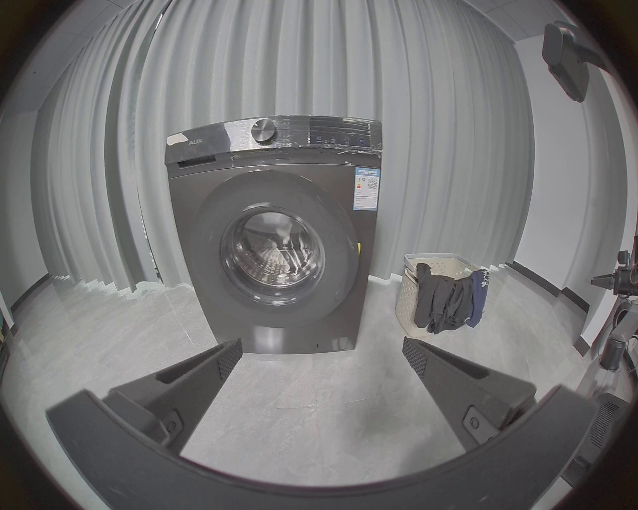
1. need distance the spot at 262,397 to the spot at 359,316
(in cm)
About 46.7 cm apart.
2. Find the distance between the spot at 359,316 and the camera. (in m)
It's roughly 0.601 m from the lens.
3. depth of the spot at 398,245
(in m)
1.190 m, roughly.
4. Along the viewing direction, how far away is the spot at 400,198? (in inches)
Around 38.5 in.
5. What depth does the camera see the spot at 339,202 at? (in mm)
435 mm.
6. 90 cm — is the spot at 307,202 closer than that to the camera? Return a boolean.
true
